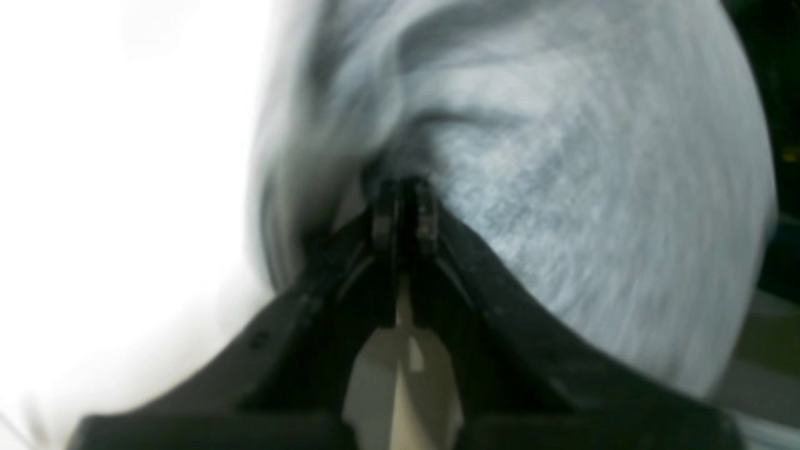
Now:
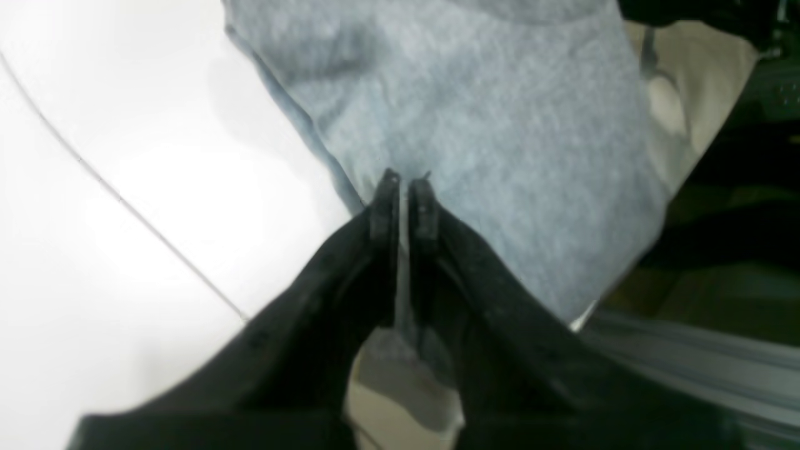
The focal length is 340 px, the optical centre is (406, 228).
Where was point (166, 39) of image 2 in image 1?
out of view
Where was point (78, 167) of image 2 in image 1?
out of view
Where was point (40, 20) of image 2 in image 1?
out of view
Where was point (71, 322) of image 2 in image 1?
out of view
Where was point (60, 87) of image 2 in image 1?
out of view
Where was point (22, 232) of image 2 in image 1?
out of view
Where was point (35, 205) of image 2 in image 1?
out of view
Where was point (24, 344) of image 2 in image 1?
out of view
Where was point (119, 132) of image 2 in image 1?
out of view
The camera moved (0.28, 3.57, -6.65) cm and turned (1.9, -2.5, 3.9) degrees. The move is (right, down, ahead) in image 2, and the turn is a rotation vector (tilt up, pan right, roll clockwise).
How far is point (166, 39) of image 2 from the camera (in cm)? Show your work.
Match in image 1: out of view, so can't triangulate
Estimated depth ≈ 13.9 cm
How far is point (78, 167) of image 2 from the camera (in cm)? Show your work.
Match in image 1: out of view, so can't triangulate
Estimated depth ≈ 12.8 cm
